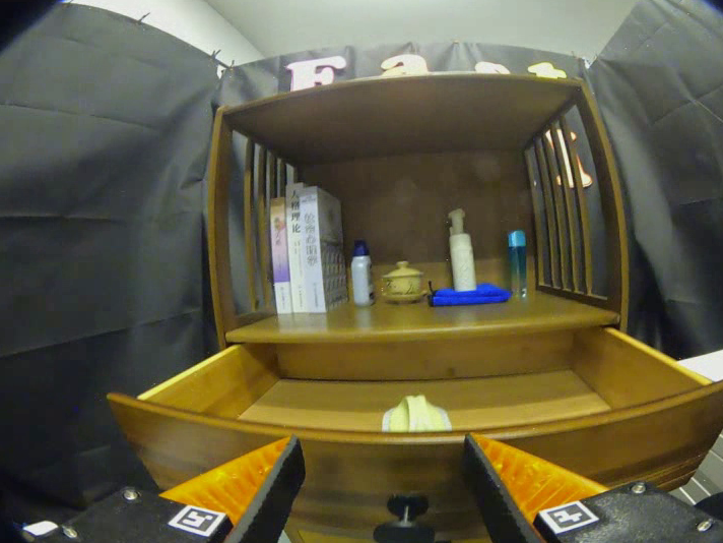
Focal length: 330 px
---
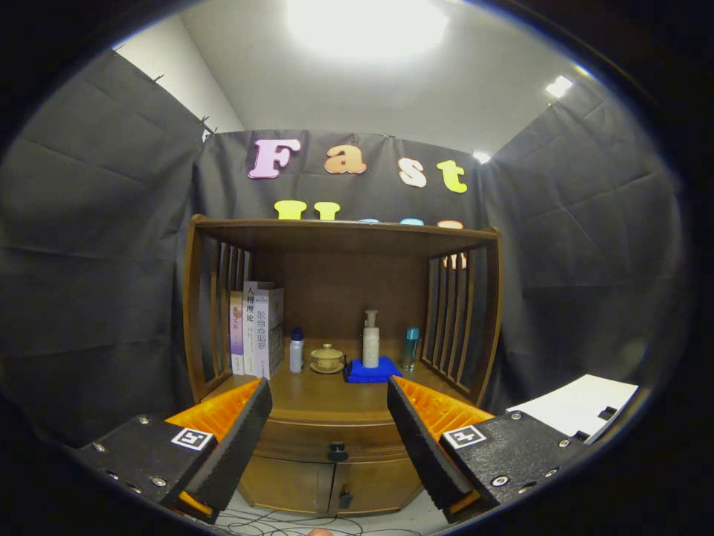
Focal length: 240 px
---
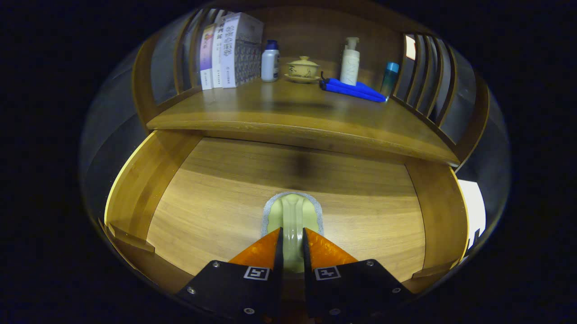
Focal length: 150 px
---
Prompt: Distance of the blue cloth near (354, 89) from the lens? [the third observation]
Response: ~24.0cm

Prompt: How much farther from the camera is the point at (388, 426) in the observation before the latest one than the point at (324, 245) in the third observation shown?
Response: 23.4cm

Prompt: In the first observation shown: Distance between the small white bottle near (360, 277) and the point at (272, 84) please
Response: ~123.1cm

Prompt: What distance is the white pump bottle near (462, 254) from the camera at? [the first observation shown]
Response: ~61.4cm

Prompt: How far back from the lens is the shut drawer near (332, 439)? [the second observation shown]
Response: ~32.2cm

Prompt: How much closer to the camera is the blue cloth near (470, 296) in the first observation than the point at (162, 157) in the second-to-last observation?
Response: 23.7cm

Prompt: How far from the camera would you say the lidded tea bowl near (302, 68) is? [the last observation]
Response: ~24.9cm

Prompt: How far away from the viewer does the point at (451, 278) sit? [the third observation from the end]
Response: ~70.4cm

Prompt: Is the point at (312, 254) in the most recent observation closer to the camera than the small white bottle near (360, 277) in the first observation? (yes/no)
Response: yes

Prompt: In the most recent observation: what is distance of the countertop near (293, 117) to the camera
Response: ~14.7cm

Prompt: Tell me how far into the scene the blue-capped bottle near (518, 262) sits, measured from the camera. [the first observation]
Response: ~58.4cm

